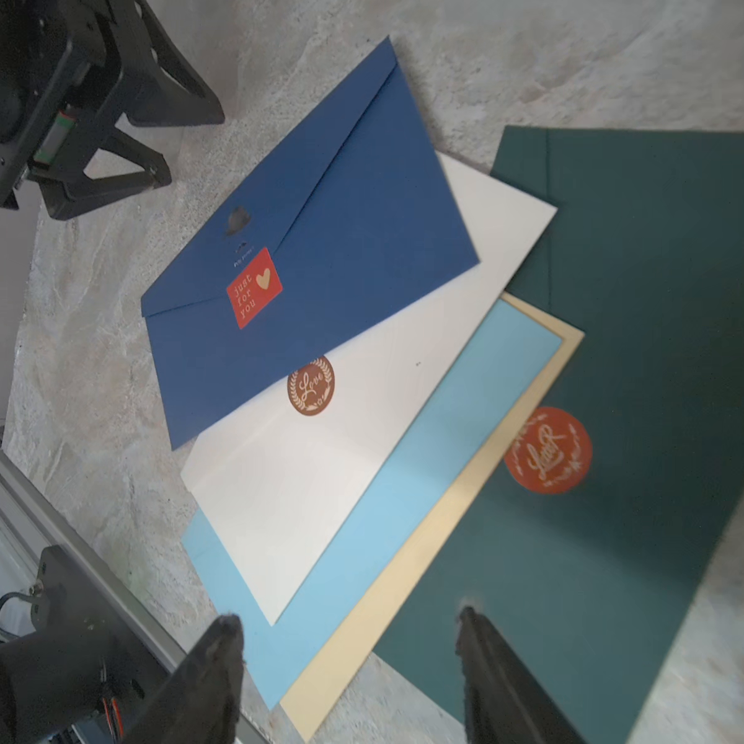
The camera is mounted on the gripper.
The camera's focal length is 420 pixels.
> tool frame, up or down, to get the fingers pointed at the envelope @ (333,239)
up
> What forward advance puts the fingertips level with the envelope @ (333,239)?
0.165 m
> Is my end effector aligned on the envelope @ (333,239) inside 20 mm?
no
